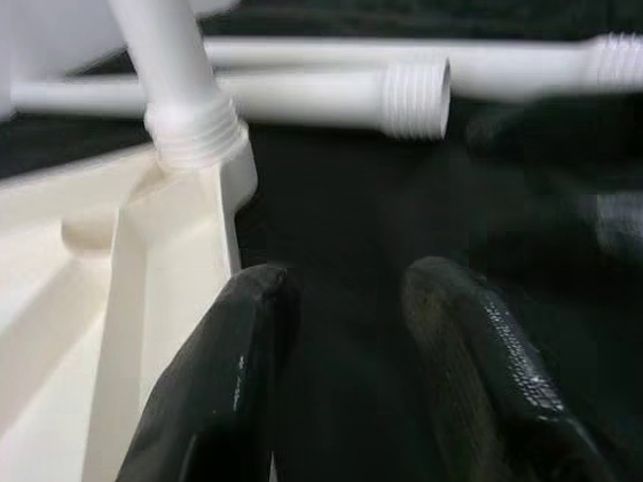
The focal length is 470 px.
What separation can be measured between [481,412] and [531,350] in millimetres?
11

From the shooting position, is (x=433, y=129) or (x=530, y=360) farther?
(x=433, y=129)

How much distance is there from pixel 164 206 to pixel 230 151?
46 millimetres

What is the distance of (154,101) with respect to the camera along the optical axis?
236 millimetres

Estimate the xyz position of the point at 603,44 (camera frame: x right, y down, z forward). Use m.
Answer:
(0.158, -0.110, 0.265)

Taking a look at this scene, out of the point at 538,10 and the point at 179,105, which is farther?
the point at 538,10

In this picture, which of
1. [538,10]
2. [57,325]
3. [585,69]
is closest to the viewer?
[57,325]

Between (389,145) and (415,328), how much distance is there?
21.5 cm

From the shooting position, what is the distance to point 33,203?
25.0cm

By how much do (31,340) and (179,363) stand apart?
16.6 centimetres

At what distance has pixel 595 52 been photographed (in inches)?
10.51

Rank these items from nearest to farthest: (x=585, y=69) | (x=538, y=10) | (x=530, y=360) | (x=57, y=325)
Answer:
(x=530, y=360)
(x=57, y=325)
(x=585, y=69)
(x=538, y=10)

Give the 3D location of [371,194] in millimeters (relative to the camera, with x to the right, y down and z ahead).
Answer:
(28, -26, 258)

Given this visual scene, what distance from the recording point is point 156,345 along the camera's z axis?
7.46 inches

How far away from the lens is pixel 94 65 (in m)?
0.44

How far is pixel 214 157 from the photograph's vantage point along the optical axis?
0.808 feet

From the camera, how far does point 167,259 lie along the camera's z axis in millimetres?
230

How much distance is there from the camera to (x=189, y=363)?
0.06 m

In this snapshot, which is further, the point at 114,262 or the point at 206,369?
the point at 114,262

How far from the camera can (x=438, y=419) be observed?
79 millimetres

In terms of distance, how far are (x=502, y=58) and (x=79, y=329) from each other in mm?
285

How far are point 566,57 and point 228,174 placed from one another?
0.682 feet

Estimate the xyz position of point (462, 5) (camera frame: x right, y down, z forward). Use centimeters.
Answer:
(13.0, -21.9, 43.5)
